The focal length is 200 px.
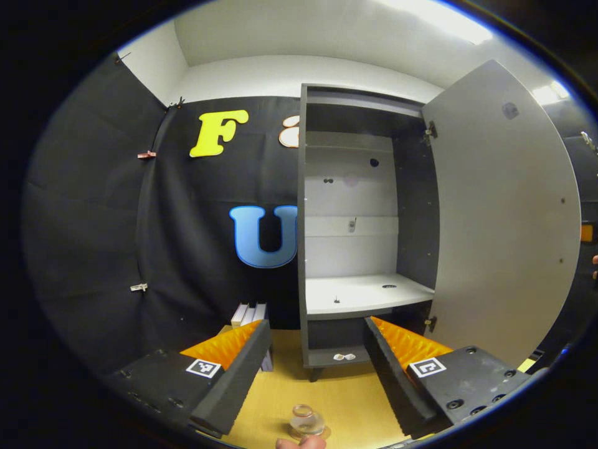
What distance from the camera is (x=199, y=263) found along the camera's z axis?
0.806m

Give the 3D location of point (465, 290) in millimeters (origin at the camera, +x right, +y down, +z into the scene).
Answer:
(359, 165, 298)

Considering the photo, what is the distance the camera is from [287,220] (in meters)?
0.843

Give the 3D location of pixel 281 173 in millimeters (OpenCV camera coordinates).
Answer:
(-79, -260, 862)

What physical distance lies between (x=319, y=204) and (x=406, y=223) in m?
0.321

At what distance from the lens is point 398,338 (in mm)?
98

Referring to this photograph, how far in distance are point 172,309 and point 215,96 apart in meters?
1.350

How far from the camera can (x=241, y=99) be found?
0.859 m

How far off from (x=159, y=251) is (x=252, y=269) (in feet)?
1.573

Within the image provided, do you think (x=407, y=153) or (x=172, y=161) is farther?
(x=172, y=161)

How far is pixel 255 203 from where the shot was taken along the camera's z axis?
0.844 metres

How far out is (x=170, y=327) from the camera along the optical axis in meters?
0.780

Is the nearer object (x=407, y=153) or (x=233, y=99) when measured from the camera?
(x=407, y=153)

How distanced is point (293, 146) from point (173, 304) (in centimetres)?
105.8

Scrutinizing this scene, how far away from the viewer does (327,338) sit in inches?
21.01

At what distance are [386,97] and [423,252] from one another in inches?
21.43

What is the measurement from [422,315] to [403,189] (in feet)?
1.614

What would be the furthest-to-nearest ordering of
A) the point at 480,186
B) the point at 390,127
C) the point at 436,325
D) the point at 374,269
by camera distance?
the point at 374,269, the point at 390,127, the point at 436,325, the point at 480,186

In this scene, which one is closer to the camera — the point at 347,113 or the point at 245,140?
the point at 347,113

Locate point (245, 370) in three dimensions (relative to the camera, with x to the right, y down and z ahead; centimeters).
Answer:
(-3.4, 9.6, 8.4)

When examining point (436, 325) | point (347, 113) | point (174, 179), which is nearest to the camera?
point (436, 325)

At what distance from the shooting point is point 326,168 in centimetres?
69.9

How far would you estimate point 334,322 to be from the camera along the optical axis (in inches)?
25.23
